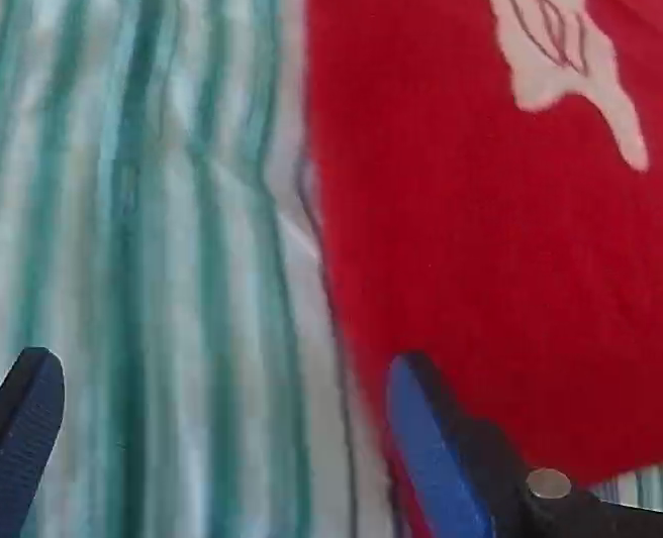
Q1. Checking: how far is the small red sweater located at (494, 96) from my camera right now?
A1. about 262 millimeters

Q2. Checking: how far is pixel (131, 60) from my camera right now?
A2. about 177 millimeters

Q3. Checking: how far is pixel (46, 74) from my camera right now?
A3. about 160 millimeters

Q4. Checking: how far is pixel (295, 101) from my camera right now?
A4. about 205 millimeters

